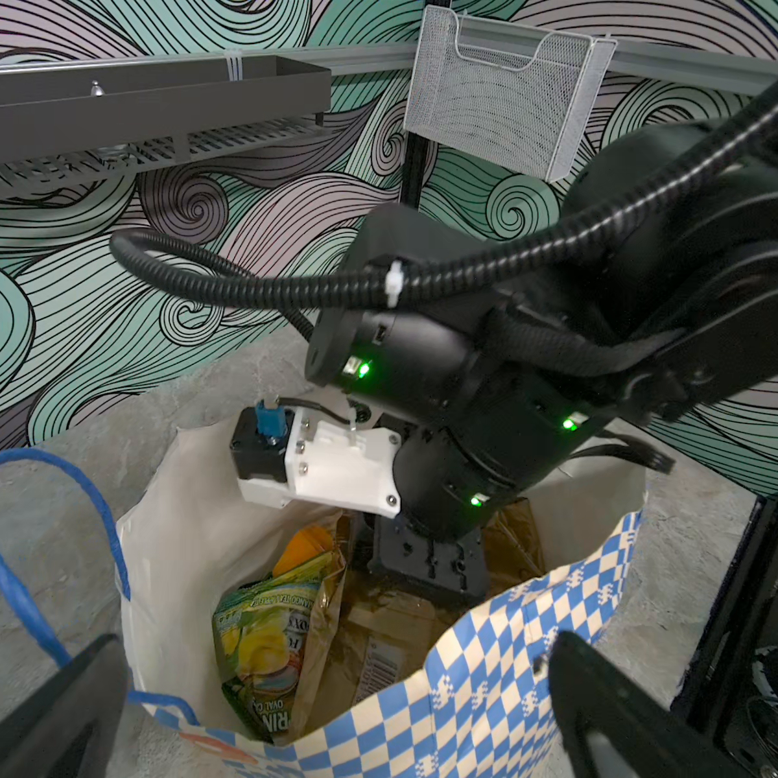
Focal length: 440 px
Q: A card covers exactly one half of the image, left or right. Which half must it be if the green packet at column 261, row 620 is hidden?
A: Left.
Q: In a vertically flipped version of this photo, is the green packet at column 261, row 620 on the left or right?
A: Left.
